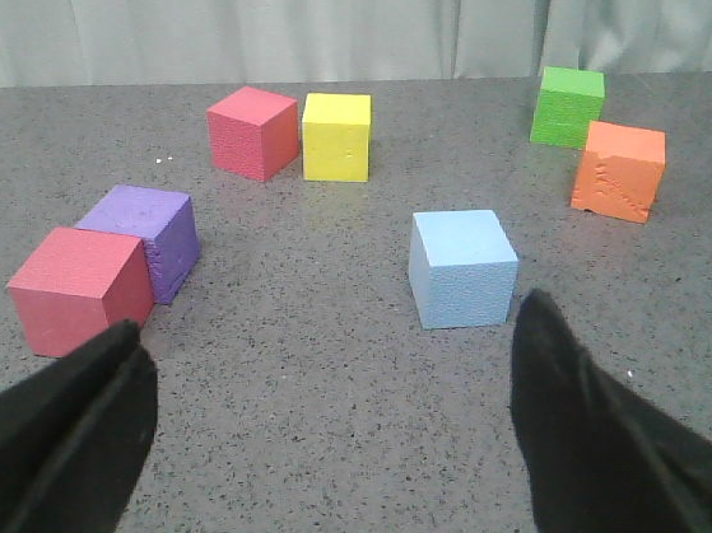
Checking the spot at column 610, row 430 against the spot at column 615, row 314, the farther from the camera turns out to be the spot at column 615, row 314.
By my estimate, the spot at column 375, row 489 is 34.9 cm from the camera.
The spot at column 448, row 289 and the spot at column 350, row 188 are 19.3 cm apart.
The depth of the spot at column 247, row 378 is 40.4 cm.
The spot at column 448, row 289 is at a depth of 41.9 cm.
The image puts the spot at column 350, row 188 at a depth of 57.8 cm.
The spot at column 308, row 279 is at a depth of 47.9 cm.
